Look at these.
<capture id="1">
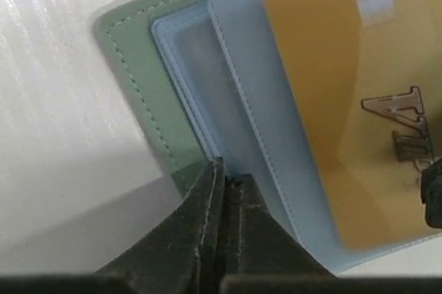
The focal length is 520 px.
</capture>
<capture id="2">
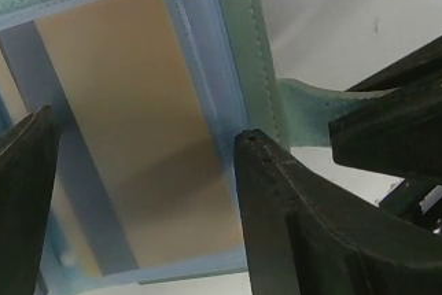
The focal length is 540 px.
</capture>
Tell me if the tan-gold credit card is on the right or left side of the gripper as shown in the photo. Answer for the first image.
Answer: right
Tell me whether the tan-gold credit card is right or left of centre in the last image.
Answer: left
